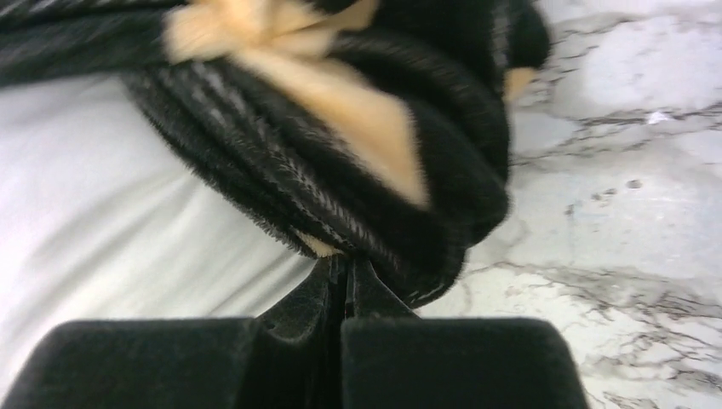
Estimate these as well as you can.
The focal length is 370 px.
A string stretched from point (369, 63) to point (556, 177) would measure 15.1 centimeters.
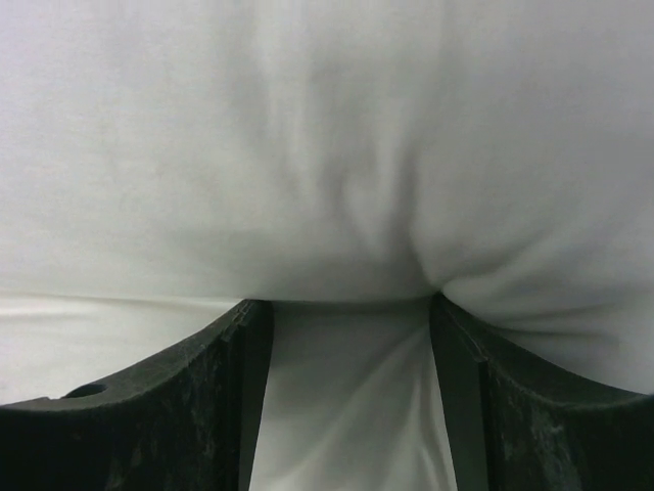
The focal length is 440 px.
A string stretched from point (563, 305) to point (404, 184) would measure 6.1 centimeters.
